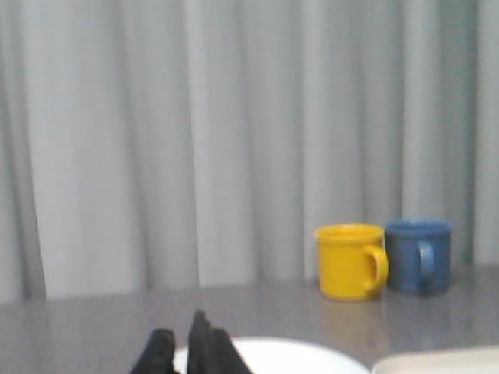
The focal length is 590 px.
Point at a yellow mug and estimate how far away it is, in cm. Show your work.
Location: (352, 254)
Endpoints: (318, 265), (386, 258)
Apparent span = sqrt((386 - 318)^2 + (265 - 258)^2) = 68 px
Physical span: about 7.8 cm
Depth = focal length * physical span / apparent span = 590 * 7.8 / 68 = 67.7 cm
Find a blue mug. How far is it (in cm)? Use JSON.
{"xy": [415, 242], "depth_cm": 63.3}
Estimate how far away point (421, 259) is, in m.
0.63
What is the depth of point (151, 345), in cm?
11.6
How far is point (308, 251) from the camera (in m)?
0.74
